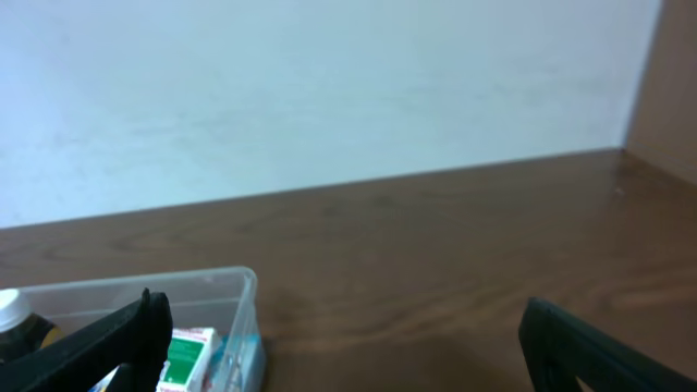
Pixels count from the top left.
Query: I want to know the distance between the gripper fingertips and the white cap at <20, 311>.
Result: 12.8 inches, roughly.
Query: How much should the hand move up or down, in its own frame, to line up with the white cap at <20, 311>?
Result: You'd move 5.2 inches down.
